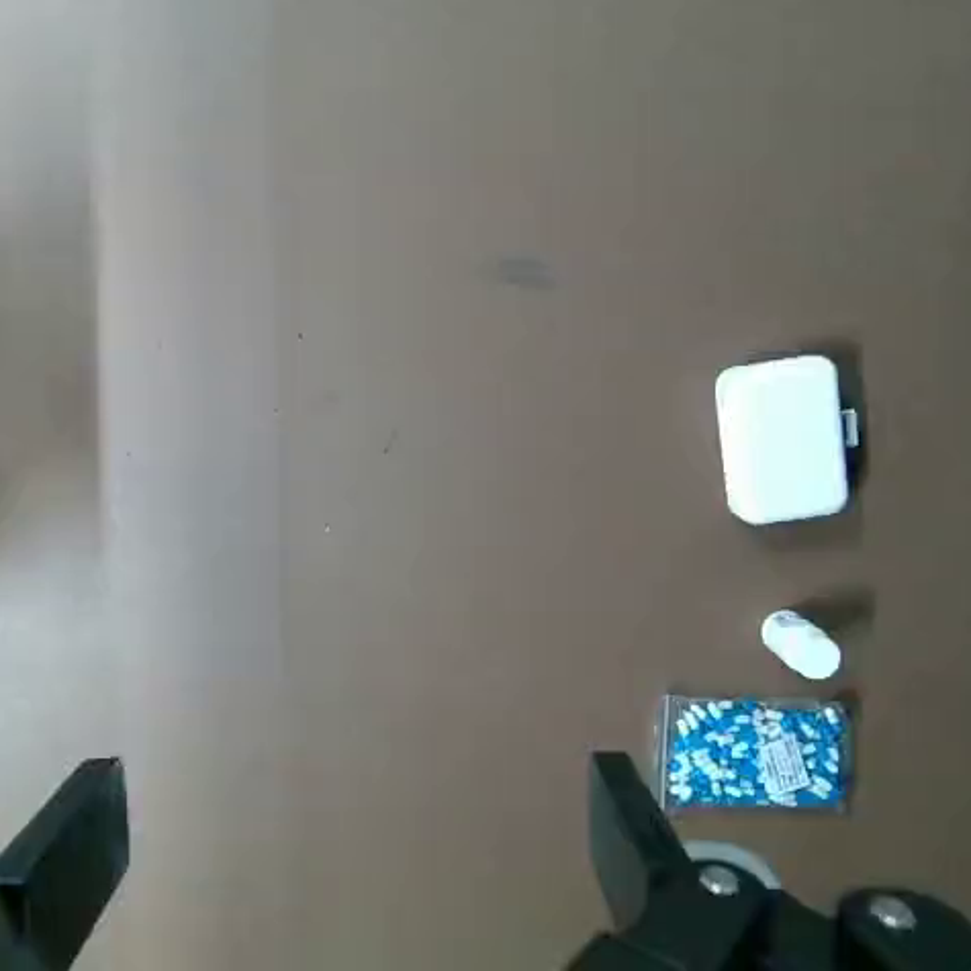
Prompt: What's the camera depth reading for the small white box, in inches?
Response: Estimated at 20.5 inches.

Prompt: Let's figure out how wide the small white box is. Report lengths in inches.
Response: About 3.3 inches across.

